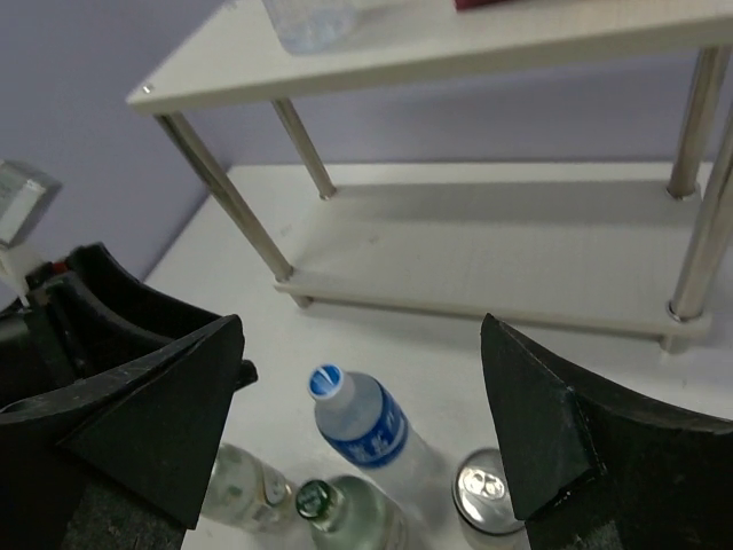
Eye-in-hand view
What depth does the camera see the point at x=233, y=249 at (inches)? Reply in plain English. The z-distance from the camera to the point at x=233, y=249 is 31.5 inches.
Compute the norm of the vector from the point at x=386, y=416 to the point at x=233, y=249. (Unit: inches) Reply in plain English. Measured in 3D, the distance from the point at x=386, y=416 to the point at x=233, y=249 is 21.4 inches.
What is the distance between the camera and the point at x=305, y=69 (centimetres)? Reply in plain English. Measured from the camera, the point at x=305, y=69 is 32.9 centimetres away.
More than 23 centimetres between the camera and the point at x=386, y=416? Yes
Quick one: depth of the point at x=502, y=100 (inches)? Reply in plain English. From where the picture was taken, the point at x=502, y=100 is about 24.9 inches away.
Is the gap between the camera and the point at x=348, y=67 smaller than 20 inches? Yes
